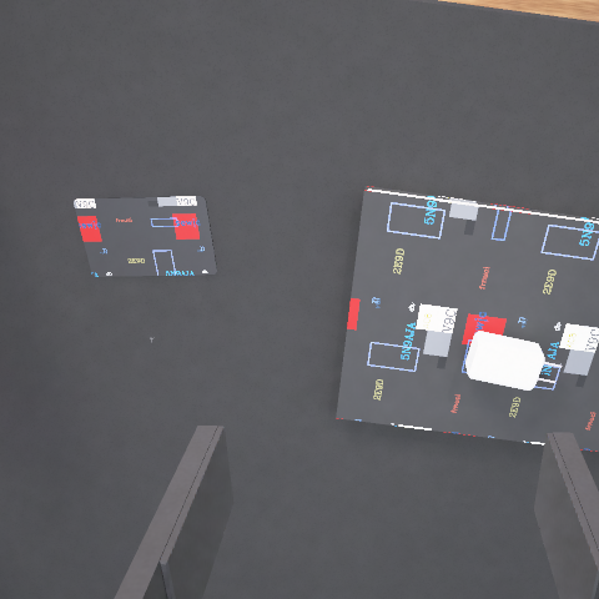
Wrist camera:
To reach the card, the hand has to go left.
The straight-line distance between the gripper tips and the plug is 0.27 m.
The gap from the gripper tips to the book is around 0.29 m.
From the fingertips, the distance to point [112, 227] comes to 0.33 m.
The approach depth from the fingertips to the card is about 0.27 m.
